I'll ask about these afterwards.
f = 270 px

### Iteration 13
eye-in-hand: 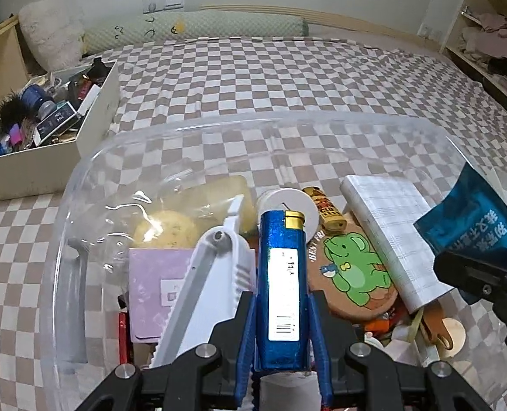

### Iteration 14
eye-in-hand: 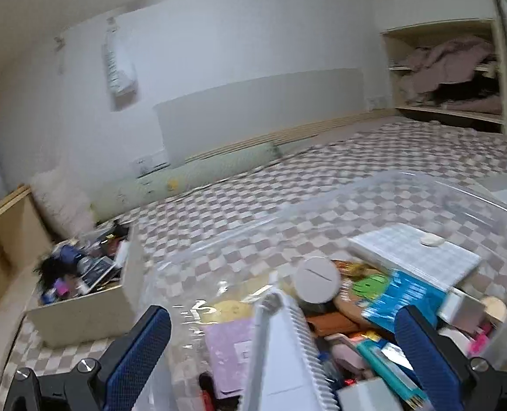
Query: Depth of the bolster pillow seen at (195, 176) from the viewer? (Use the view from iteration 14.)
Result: 45.5 in
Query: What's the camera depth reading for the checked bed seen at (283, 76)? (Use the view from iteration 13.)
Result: 27.0 in

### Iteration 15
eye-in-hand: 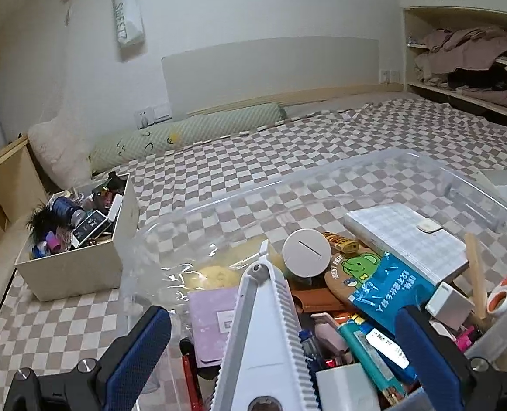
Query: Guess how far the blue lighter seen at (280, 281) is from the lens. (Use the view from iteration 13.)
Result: 4.7 in
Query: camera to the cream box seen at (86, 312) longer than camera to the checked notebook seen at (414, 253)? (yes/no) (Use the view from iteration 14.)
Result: yes
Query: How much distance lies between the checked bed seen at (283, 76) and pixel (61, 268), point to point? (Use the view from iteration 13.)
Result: 27.7 in
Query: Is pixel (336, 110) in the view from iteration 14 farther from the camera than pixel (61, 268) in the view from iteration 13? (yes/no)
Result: yes
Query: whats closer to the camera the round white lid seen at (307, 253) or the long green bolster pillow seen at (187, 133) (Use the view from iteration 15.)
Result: the round white lid
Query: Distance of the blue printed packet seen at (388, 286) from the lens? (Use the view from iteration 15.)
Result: 8.3 in
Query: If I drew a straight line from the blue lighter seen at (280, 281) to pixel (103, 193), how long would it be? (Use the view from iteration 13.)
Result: 6.1 in
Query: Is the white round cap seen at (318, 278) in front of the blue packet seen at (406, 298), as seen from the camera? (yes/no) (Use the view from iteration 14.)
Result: no
